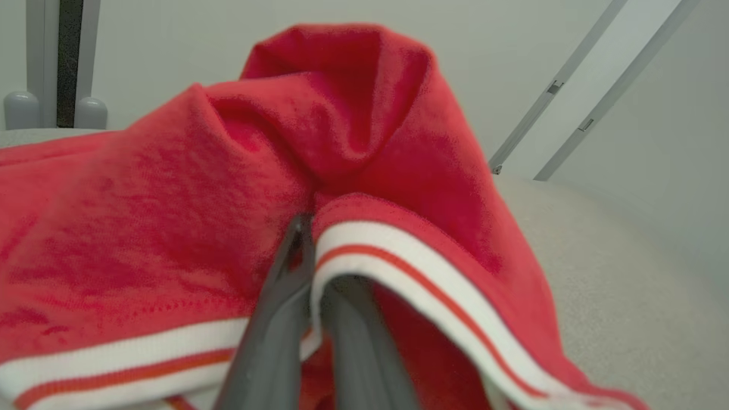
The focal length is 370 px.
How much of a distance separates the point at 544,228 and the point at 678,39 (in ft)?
2.440

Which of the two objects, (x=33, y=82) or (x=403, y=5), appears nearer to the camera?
(x=33, y=82)

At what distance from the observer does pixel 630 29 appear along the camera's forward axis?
933 mm

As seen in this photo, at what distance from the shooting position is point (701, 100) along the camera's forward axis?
0.820 m

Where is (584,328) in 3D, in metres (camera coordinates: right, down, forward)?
(0.173, 0.099, 0.311)

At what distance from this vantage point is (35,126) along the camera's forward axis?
0.440m

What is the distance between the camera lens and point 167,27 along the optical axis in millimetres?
466

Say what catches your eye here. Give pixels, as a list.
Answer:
- bright red soft sportswear clothing [141, 239]

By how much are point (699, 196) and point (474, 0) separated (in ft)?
2.015

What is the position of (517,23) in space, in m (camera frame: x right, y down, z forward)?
(0.328, -0.394, 0.838)

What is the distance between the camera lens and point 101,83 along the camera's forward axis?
46.5 centimetres

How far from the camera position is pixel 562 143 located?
1085 mm

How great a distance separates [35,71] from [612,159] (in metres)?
1.165

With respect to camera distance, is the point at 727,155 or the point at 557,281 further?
the point at 727,155

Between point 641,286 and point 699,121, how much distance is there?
0.605 meters

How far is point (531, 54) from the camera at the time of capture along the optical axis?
94.6 cm

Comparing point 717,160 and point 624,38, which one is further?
point 624,38

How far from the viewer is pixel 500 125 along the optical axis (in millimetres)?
1110
